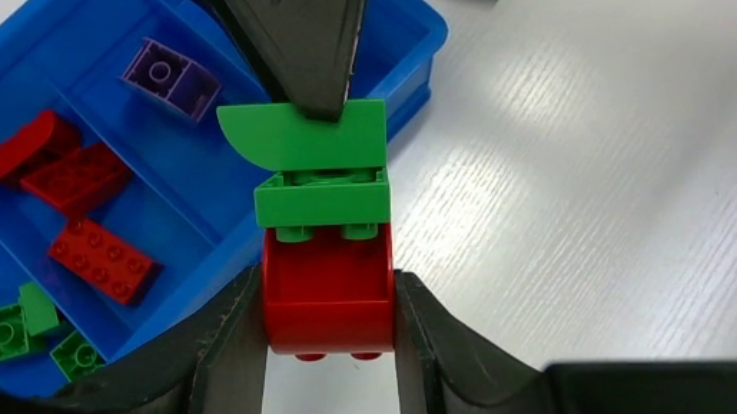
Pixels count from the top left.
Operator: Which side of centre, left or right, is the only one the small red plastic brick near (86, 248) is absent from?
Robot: right
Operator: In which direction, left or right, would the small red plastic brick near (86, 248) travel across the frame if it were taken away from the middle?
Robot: left
